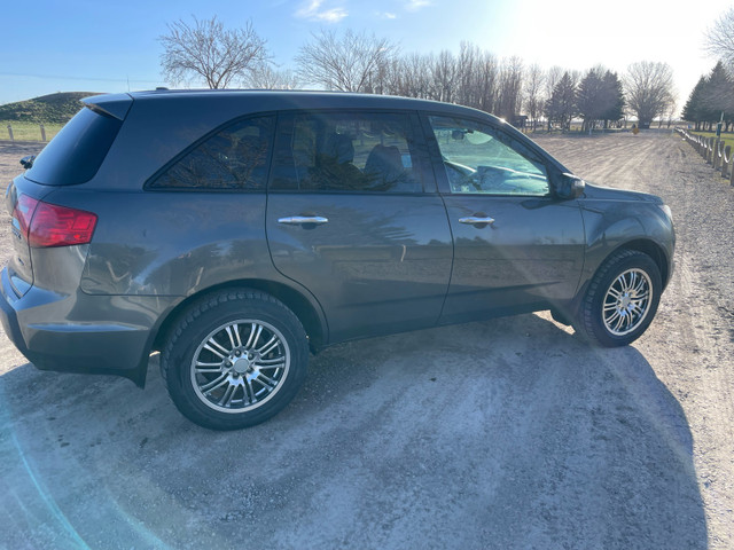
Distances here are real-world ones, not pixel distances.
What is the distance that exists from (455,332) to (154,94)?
2983mm

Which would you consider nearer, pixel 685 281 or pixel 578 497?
pixel 578 497

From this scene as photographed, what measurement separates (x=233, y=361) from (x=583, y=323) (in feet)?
9.20

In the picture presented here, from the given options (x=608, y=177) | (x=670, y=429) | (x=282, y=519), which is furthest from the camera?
(x=608, y=177)

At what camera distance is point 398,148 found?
3271mm

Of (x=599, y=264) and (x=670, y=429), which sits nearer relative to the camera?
(x=670, y=429)

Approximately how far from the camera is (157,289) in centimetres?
261

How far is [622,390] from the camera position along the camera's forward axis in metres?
3.42

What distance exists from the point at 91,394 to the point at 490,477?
2627mm

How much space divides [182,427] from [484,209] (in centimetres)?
243

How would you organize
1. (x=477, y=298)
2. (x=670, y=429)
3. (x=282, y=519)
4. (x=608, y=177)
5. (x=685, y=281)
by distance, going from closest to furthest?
(x=282, y=519) < (x=670, y=429) < (x=477, y=298) < (x=685, y=281) < (x=608, y=177)

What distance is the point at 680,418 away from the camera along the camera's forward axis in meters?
3.08

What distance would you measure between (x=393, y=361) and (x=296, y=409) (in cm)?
94

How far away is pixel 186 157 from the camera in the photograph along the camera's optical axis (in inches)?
107

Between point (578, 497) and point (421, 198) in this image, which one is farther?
point (421, 198)

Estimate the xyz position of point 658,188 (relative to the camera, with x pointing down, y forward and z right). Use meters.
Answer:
(-2.61, 14.66, 8.81)

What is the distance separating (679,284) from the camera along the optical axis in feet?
18.7

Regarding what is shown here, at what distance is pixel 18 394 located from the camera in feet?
10.6

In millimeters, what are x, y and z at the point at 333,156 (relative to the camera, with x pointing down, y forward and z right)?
(-749, 3066, -214)

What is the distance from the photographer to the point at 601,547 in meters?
2.16

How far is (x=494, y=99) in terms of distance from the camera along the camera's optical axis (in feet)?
180

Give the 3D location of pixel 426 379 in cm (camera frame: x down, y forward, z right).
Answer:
(77, 355, 43)

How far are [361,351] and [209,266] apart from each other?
66.4 inches
